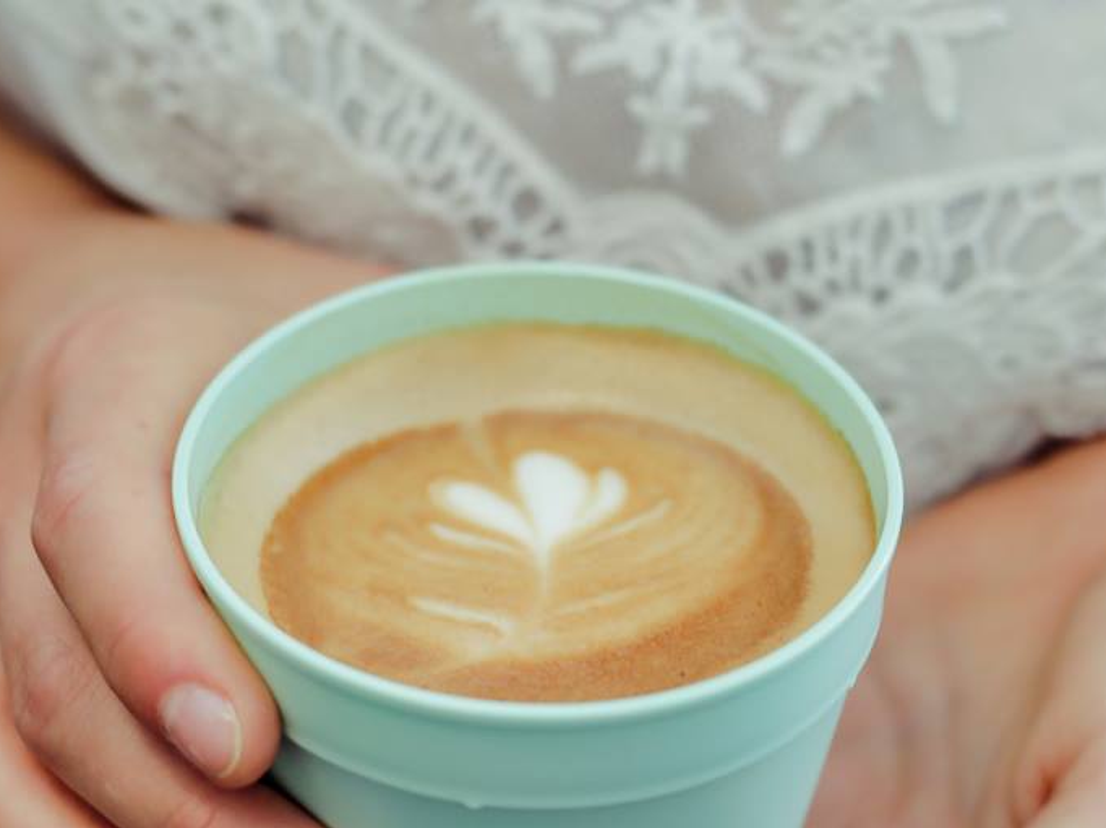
Please report the distance between the lens and the reusable coffee cup at (552, 798). Measure in inches. A rough figure will do. Reply in plain English.
It's roughly 13 in from the lens.

the cup rim or pixel (412, 438) nearer to camera
Reply in plain English.
The closer one is the cup rim.

What's the depth to pixel (797, 569)? Measure in inches. A rough figure will do. Reply in plain English.
It's 15 in away.

In three-dimensional space, how far apart are the reusable coffee cup at (552, 798) and pixel (21, 788)? Measure in inches. A rough figure will do. Reply in plain English.
They're about 3 in apart.

Could you estimate how far pixel (435, 428) is from the camera? Measure in inches. A rough figure will do. Reply in plain English.
It's roughly 15 in from the lens.

What depth would a depth sensor at the camera report for pixel (21, 788)? Measure in inches. A rough figure will do. Reply in plain English.
It's about 14 in away.

